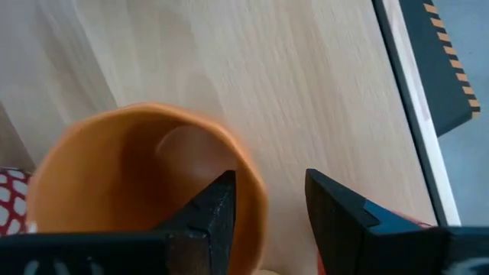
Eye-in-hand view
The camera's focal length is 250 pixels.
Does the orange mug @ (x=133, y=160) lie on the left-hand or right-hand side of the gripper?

left

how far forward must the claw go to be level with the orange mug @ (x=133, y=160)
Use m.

0.03

